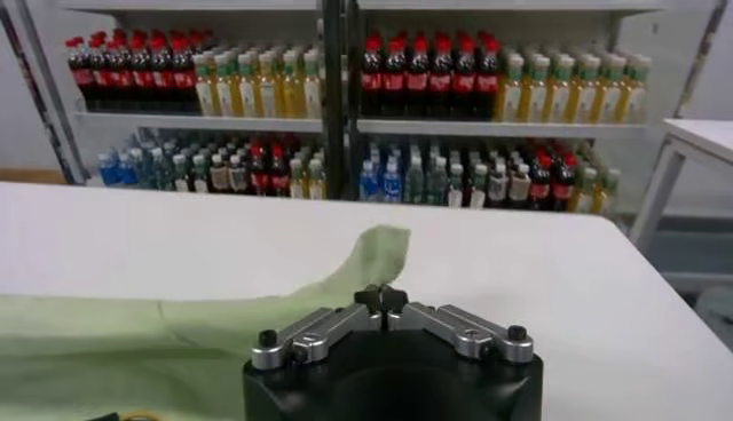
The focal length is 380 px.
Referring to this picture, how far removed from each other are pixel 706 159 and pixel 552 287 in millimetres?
771

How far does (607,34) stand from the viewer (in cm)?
135.4

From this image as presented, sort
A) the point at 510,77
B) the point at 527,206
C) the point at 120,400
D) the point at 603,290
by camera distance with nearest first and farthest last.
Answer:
the point at 120,400 → the point at 603,290 → the point at 510,77 → the point at 527,206

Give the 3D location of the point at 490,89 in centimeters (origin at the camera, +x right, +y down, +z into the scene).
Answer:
(36.7, -38.3, 115.9)

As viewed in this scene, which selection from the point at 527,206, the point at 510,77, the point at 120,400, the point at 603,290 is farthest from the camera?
the point at 527,206

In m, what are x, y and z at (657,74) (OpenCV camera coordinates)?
(0.842, -0.411, 1.103)

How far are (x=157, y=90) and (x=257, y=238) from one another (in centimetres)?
106.7

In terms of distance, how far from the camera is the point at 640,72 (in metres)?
1.09

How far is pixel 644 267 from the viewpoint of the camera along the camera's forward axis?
1.382 feet

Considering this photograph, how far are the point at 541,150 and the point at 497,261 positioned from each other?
100.1cm

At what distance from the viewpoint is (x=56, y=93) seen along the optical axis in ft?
4.40

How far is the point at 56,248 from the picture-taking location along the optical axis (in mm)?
458

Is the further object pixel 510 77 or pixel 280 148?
pixel 280 148

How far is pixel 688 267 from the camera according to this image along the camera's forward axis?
1.76 meters

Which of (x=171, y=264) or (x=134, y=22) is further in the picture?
(x=134, y=22)

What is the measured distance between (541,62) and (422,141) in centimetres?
48.4

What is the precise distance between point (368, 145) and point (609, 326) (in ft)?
3.89

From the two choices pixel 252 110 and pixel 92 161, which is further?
pixel 92 161

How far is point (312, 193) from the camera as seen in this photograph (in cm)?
135.2

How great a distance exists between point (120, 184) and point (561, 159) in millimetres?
1572

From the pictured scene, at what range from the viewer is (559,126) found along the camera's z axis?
1.15 metres

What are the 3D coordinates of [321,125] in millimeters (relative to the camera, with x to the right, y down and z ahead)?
(-160, -291, 1230)

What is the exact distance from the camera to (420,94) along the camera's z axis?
1189 mm
